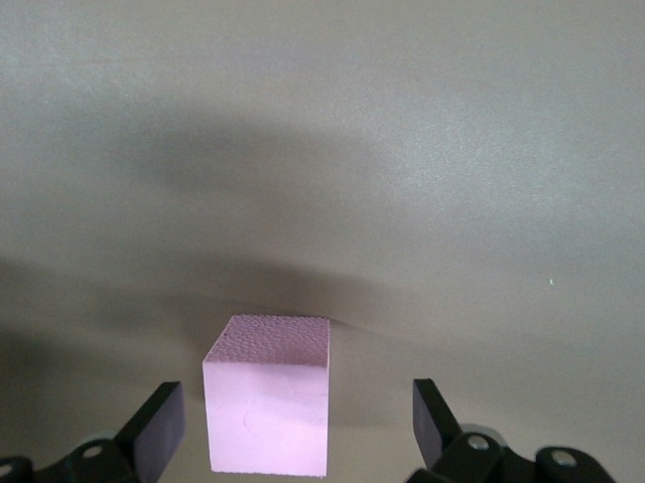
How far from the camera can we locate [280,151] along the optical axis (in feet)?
0.711

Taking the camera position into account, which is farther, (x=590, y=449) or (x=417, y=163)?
(x=590, y=449)

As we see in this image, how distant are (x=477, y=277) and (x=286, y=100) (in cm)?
15.0

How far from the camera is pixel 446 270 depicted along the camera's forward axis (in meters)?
0.231

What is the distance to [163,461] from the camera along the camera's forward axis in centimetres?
13.0

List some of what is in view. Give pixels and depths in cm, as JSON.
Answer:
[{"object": "pink block", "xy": [267, 404], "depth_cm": 18.7}]

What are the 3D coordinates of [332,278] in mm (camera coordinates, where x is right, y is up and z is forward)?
(4, -21, 233)

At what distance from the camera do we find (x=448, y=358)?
0.244 metres

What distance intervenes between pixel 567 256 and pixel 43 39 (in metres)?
0.315

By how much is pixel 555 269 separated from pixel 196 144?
0.724 feet

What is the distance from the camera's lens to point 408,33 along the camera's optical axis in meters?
0.202

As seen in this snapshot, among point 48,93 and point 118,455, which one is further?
point 48,93

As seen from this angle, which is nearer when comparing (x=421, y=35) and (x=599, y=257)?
(x=421, y=35)

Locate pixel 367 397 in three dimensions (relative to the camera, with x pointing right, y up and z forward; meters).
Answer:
(0.027, -0.100, 0.251)

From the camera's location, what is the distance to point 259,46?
0.671 ft

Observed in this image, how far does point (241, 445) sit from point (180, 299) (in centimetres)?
9.3

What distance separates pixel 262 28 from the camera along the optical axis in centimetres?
20.3

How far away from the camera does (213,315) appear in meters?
0.240
